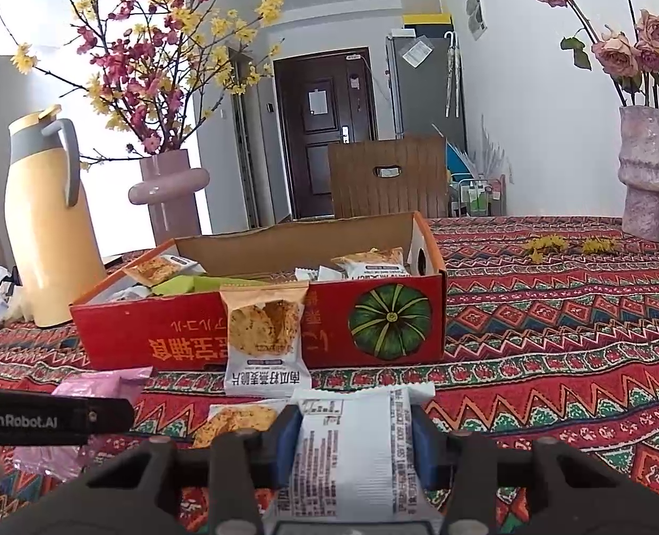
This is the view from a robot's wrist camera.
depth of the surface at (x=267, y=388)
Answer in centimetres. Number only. 25.8
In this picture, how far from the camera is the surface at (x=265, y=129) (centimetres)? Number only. 410.2
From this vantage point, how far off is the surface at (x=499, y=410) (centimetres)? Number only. 21.4
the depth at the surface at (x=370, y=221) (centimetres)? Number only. 47.4
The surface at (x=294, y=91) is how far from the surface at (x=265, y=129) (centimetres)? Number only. 84.6
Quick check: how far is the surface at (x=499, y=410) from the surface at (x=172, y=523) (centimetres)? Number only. 21.5
